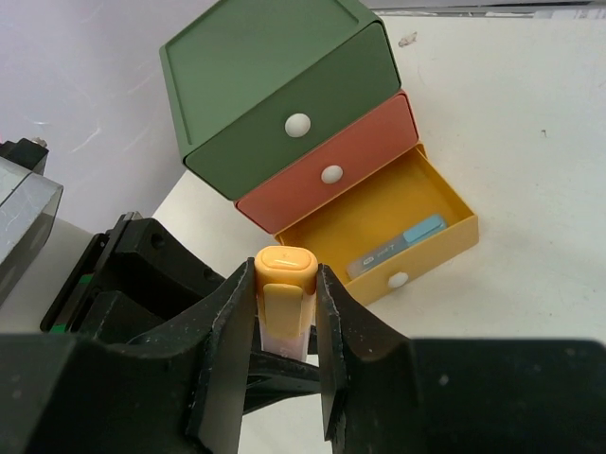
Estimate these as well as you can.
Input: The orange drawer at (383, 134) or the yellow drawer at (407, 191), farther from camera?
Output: The yellow drawer.
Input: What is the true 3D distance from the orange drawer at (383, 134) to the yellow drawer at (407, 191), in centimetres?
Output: 11.0 centimetres.
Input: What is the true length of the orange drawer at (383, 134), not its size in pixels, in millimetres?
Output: 184 millimetres.
